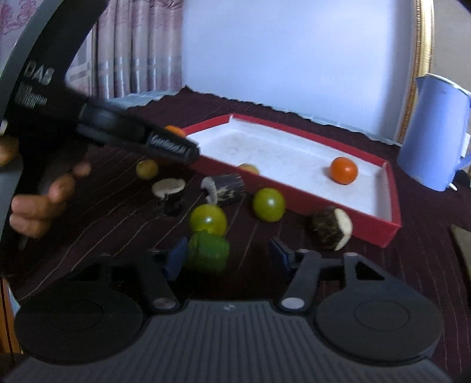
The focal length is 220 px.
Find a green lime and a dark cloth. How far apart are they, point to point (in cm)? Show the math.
Green lime: pixel (268, 205), depth ≈ 20.2 cm
Dark cloth: pixel (112, 214), depth ≈ 20.2 cm
Difference in the image plane ≈ 15.8 cm
Depth difference = 20.2 - 20.2 = 0.0 cm
Straight-line distance = sqrt(difference in the image plane^2 + depth difference^2) = sqrt(15.8^2 + 0.0^2) = 15.8 cm
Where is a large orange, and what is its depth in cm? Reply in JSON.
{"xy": [344, 171], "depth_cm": 26.7}
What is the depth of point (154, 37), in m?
0.969
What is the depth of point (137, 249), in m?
0.168
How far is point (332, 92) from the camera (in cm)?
76.8
